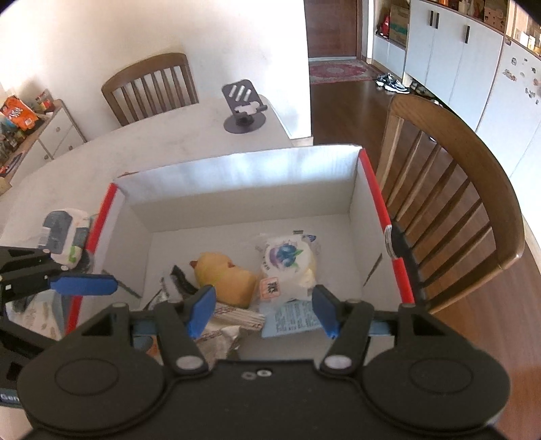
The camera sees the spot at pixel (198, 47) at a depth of 898 mm.
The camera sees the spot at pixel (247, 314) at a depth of 224 mm.
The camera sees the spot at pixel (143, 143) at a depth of 479 mm.
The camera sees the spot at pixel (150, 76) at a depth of 950 mm.
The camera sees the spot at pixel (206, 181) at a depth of 264 mm.
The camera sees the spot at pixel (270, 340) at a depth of 241 mm.
